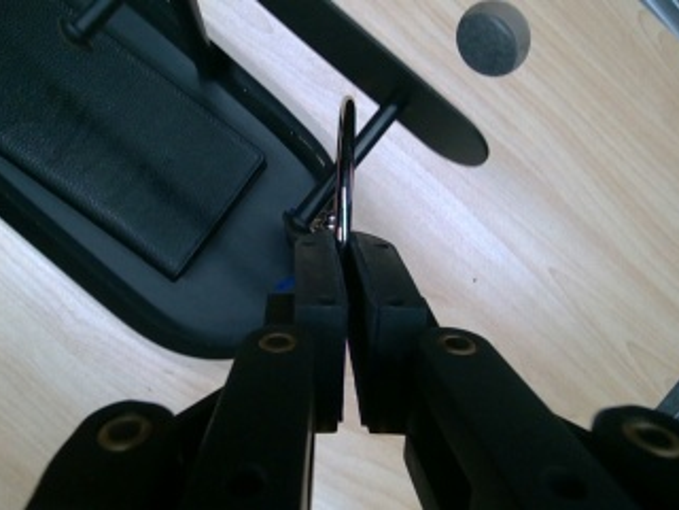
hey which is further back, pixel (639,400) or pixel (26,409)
pixel (639,400)
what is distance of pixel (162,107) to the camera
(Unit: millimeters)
265 millimetres
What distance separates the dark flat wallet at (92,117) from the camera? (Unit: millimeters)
258 millimetres
